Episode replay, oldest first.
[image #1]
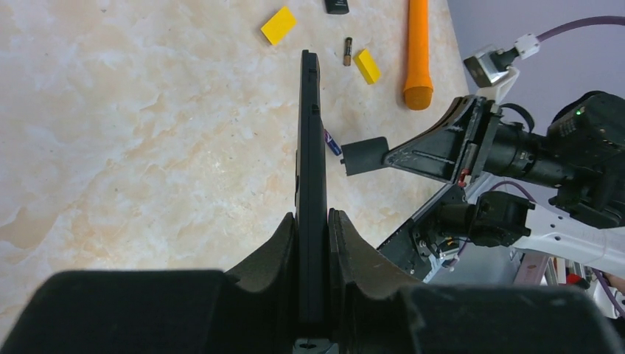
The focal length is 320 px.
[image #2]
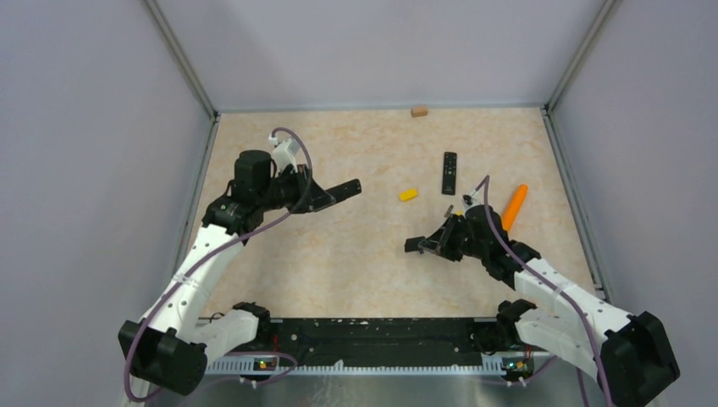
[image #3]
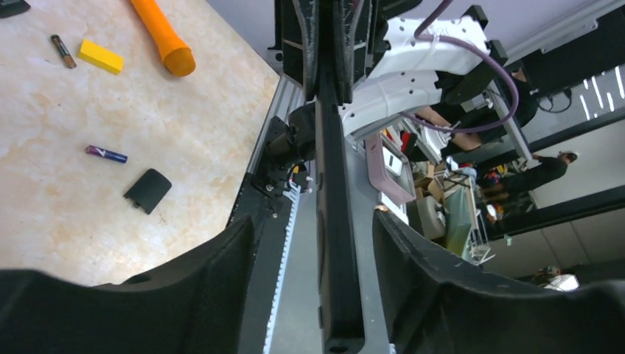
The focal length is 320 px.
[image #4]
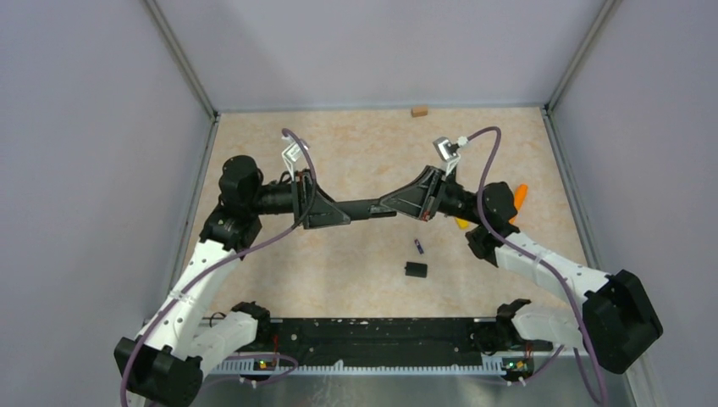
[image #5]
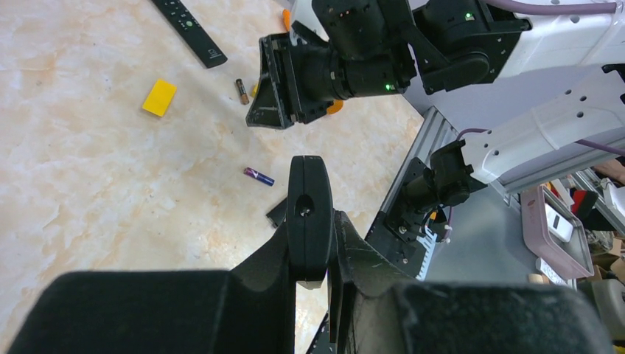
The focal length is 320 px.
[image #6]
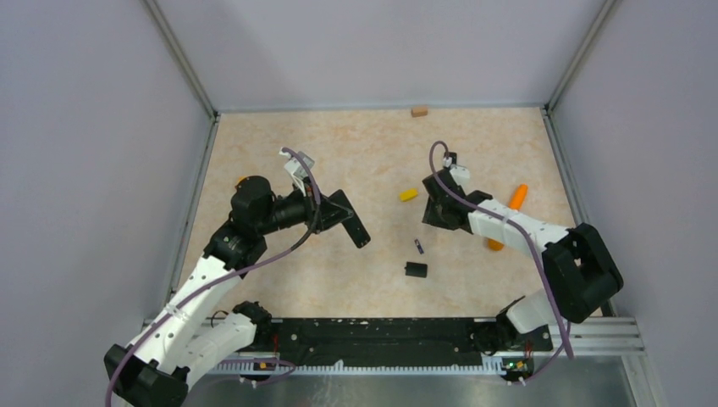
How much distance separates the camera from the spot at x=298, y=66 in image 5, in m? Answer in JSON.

{"estimate_m": 0.339}

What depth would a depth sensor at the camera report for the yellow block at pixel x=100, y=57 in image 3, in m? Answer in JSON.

{"estimate_m": 0.429}

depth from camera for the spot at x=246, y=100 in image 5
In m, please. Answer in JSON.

{"estimate_m": 0.491}

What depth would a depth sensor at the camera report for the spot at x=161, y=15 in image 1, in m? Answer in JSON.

{"estimate_m": 0.320}

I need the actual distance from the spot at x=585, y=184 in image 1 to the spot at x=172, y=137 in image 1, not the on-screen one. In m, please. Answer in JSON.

{"estimate_m": 0.443}

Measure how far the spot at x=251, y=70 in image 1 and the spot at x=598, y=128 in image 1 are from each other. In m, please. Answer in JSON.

{"estimate_m": 0.357}

